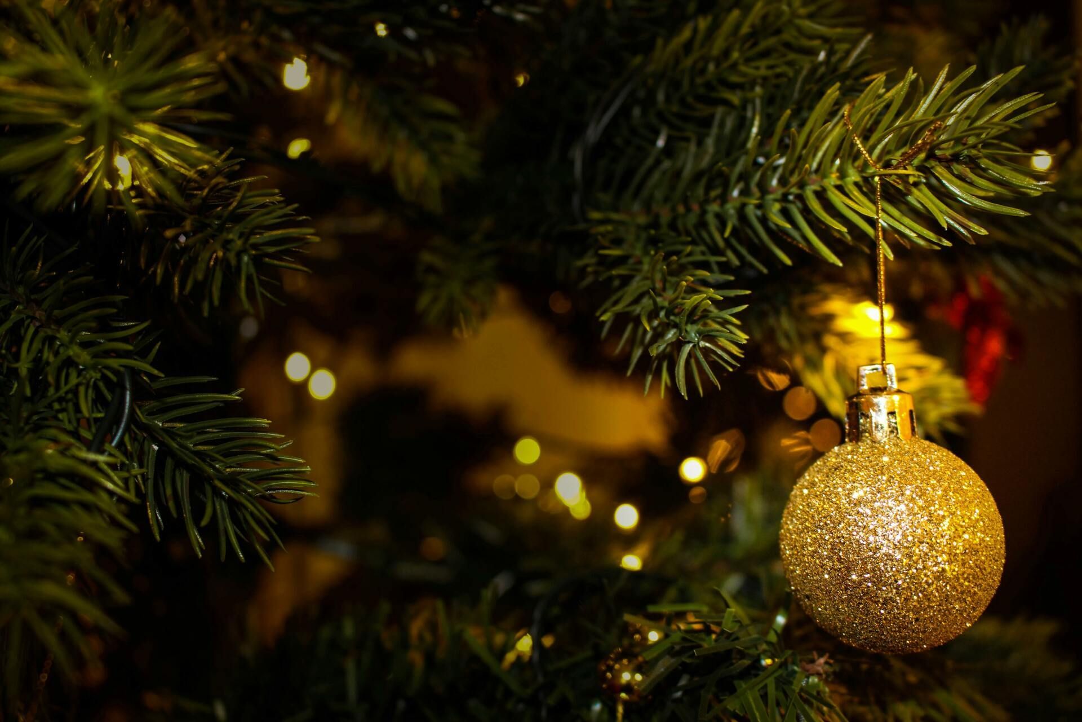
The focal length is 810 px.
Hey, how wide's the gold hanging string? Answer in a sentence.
The real-world width of the gold hanging string is close to 0.1 centimeters.

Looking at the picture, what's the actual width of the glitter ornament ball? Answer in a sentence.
The true width of the glitter ornament ball is 5.7 centimeters.

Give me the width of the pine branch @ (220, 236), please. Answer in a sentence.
The physical width of the pine branch @ (220, 236) comes out to 4.4 centimeters.

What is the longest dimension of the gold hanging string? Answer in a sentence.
The longest measurement of the gold hanging string is around 6.6 centimeters.

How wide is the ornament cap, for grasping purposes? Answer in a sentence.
The ornament cap is approximately 1.9 centimeters in width.

